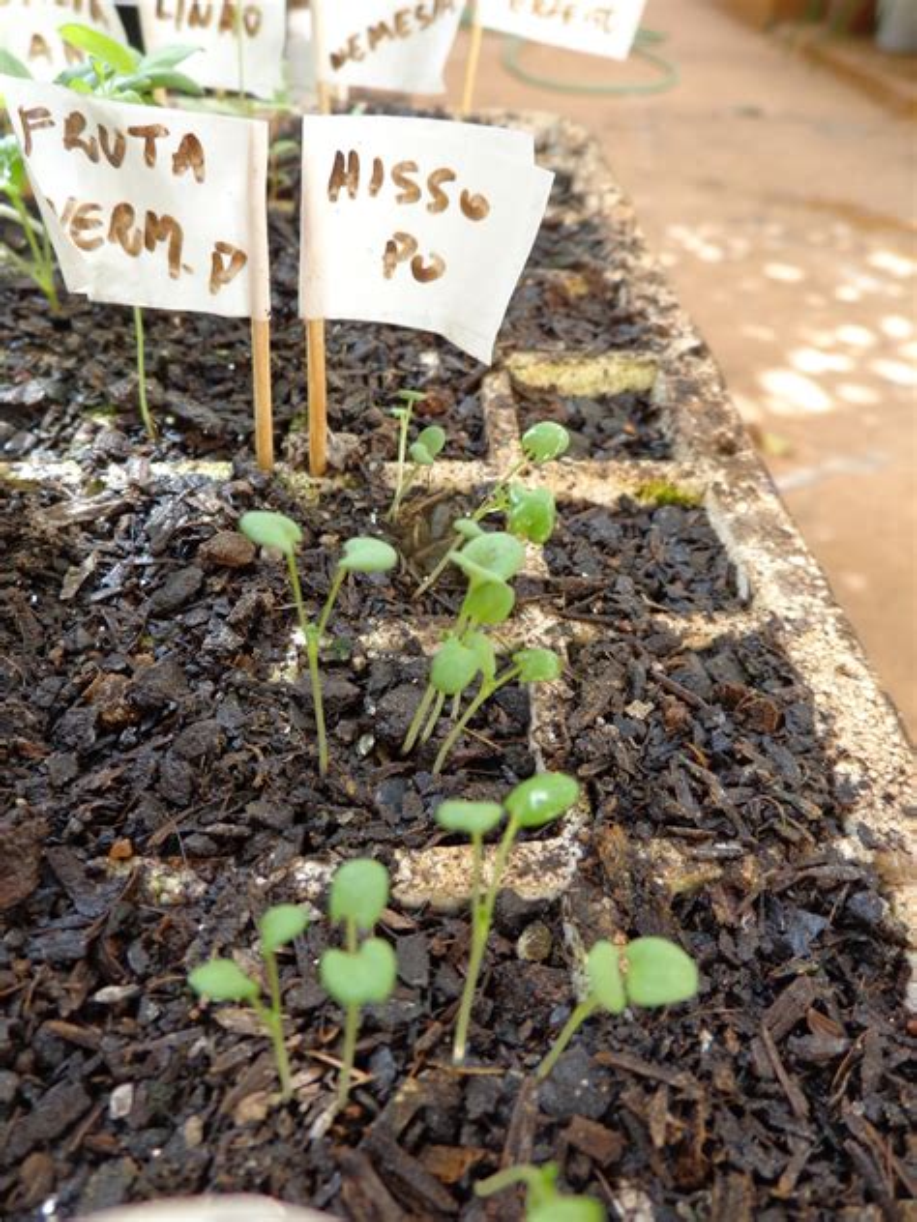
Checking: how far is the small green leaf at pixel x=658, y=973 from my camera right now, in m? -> 0.174
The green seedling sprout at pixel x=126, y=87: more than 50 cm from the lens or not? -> no
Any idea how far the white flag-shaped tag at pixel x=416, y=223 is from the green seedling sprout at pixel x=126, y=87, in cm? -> 5.2
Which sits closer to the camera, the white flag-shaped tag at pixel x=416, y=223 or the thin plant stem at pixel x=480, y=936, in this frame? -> thin plant stem
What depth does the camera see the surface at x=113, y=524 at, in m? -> 0.257
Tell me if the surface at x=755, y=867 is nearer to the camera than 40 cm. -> yes
